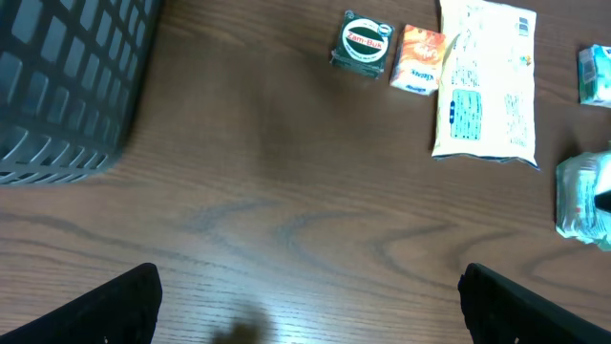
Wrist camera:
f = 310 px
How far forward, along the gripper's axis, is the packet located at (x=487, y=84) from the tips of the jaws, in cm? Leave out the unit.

30.2

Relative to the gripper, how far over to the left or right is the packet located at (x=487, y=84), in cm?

right: 21.2

